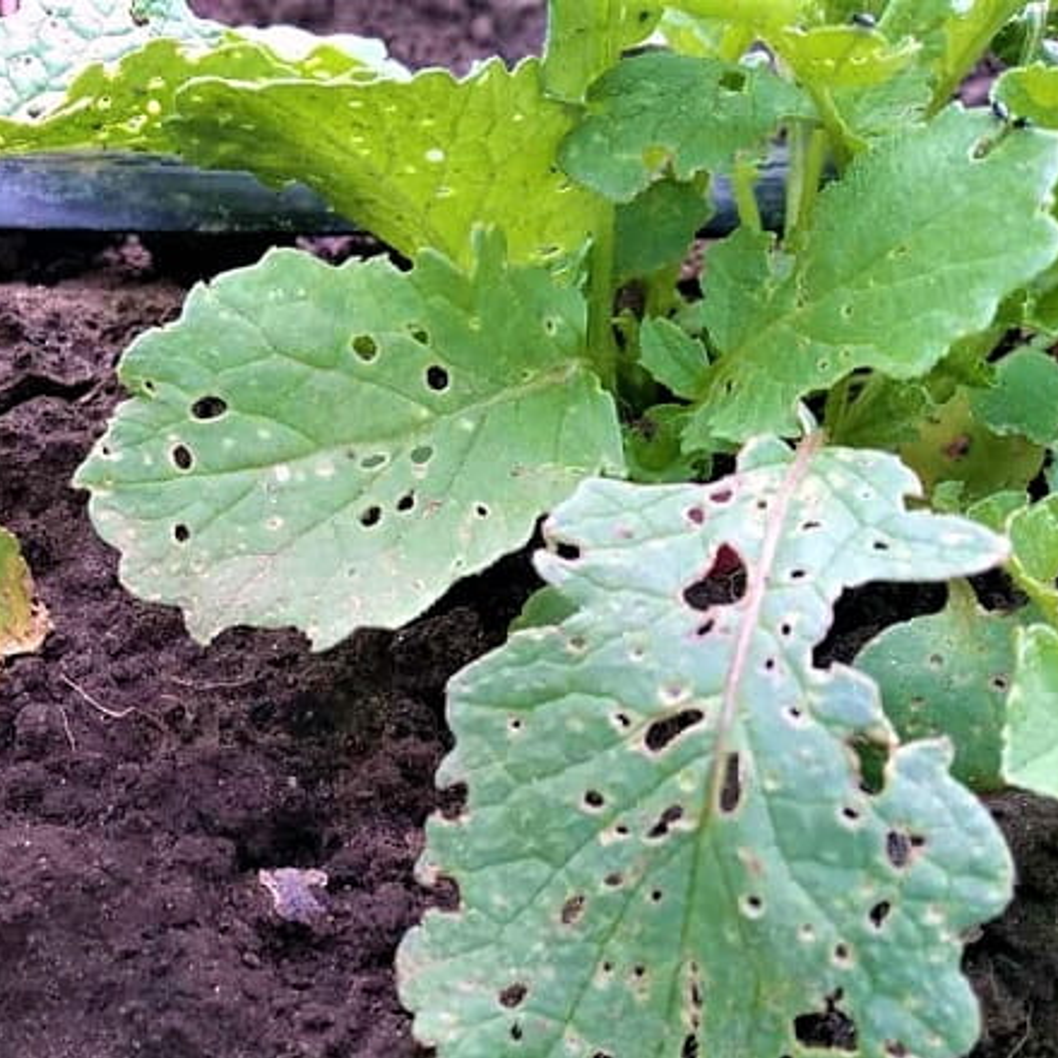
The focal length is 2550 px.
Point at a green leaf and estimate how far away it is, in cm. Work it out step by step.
Pixel: (345, 441)
Opposite edges: (94, 518), (585, 364)
Size in the image = √((585 − 94)² + (518 − 364)²) = 515 px
True size ≈ 6.3 cm
Distance = focal length × true size / size in the image = 2550 × 6.3 / 515 = 31.2 cm
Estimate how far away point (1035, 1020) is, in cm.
30.9
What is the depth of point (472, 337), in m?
0.32
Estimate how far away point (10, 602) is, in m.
0.34
